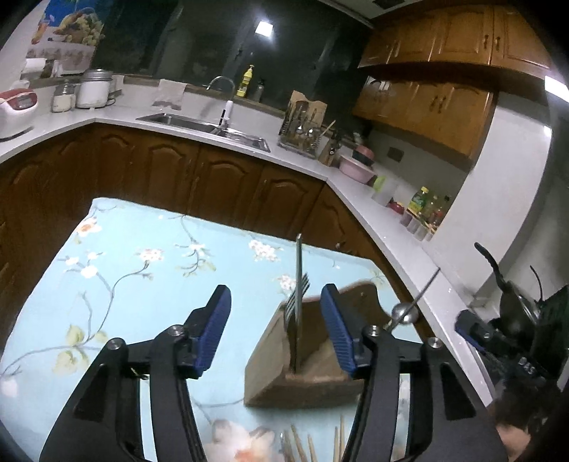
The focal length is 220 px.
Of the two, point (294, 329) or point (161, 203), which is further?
point (161, 203)

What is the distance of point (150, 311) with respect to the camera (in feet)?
0.862

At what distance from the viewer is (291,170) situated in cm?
116.1

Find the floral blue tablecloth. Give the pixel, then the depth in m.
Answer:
[142,270], 0.313 m

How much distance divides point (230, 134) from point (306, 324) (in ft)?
4.487

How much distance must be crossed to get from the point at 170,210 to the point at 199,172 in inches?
11.93

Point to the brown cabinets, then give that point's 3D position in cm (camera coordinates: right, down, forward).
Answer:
(171,171), at (-55.6, -33.8, 106.9)

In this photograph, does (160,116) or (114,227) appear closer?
(114,227)

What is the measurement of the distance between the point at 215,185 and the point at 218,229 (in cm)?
74.2

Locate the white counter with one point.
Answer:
(391, 220)

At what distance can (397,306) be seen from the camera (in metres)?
0.230

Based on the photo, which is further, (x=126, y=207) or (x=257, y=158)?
(x=257, y=158)

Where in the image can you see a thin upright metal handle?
[299,284]

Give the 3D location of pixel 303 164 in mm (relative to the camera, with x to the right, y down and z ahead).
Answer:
(179, -415, 1262)

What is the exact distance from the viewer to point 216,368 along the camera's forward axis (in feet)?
0.775

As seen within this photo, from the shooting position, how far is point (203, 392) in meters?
0.202

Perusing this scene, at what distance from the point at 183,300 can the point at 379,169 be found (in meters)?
1.681

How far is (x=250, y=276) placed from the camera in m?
0.402

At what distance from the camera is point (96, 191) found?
1.034 meters

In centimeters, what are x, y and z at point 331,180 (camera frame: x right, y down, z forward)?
(31.6, -28.7, 114.7)

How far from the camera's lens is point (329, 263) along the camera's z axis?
1.737ft
